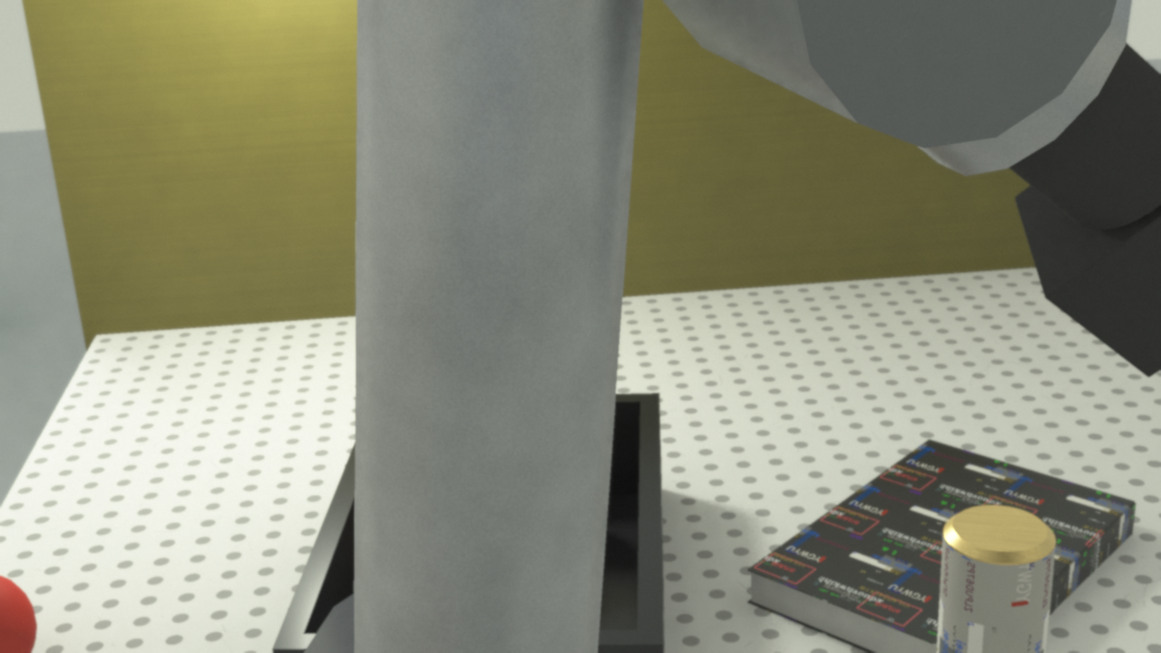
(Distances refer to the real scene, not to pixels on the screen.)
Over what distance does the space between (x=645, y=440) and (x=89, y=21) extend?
0.64 m

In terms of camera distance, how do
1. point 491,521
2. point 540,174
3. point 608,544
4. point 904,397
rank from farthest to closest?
point 904,397, point 608,544, point 491,521, point 540,174

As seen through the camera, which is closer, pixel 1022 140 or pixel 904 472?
pixel 1022 140

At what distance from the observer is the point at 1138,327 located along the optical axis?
500 mm

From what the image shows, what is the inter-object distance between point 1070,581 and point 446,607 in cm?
60.0

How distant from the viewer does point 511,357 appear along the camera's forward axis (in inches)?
15.59

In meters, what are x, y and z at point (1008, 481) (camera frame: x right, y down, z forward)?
(0.285, 0.103, 1.004)

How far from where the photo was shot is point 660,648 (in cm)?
76.1

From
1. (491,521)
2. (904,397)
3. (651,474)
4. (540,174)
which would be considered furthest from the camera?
(904,397)

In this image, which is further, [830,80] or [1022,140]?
[1022,140]

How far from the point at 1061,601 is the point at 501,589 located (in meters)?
0.59

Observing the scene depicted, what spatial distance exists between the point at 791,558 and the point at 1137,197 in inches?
19.61

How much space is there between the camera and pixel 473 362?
39.6cm

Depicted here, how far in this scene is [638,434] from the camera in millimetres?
1035

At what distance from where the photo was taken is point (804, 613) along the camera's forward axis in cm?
90.0

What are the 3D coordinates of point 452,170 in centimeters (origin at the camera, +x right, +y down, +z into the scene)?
(-3.2, -3.9, 37.8)

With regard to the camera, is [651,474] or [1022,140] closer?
[1022,140]

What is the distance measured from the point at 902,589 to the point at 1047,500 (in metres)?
0.15

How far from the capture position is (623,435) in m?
1.03

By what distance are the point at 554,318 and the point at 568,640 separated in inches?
4.09

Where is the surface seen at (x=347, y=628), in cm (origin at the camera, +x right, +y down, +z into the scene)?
(-7.7, 9.9, 49.6)

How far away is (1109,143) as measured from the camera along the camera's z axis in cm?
45.3

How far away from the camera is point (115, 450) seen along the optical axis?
116.0 cm
